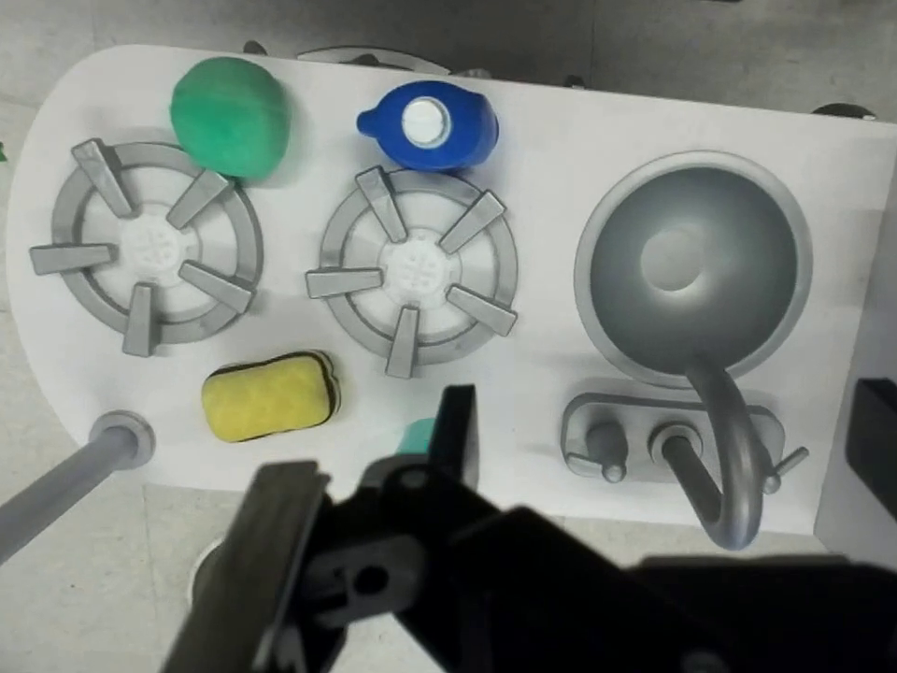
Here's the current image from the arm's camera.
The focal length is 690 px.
- Moving the blue bottle toward the green ball: is that a move to the left or to the right in this view?
- left
- Looking through the camera, how would the round sink bowl at (749,252) have to move, left/right, up/down and forward/back, to end up at the yellow sponge at (268,397)? I need it in centimeters.
- left: 32.6 centimetres, down: 9.9 centimetres and back: 0.6 centimetres
- For grasp planning: is the width of the yellow sponge more than 10 centimetres?
- nope
